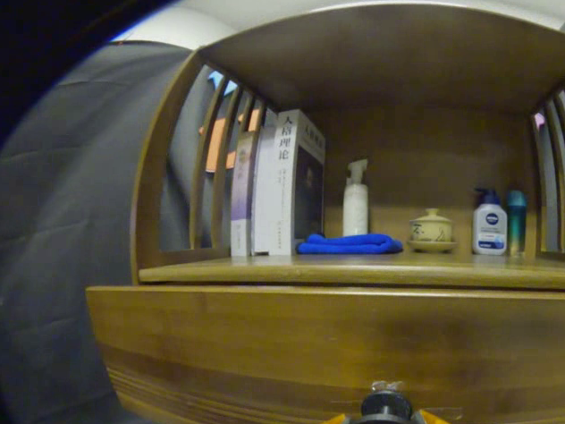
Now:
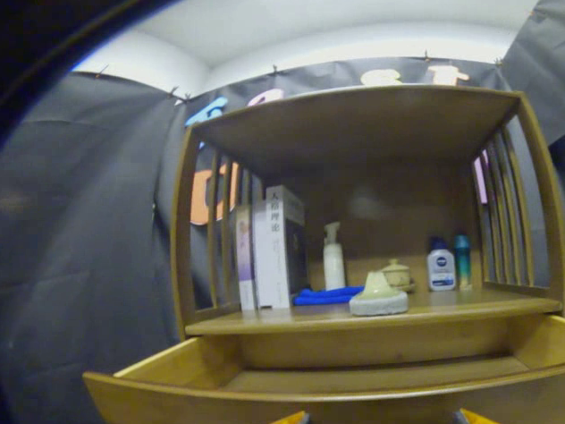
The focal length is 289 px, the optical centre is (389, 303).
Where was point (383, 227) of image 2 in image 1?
[416, 179]
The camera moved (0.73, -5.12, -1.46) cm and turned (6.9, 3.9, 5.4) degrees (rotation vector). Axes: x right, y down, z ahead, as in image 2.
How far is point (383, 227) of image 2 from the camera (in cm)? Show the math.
In image 1: (416, 179)
Lens distortion: too large to triangulate
Estimated depth ≈ 65.8 cm
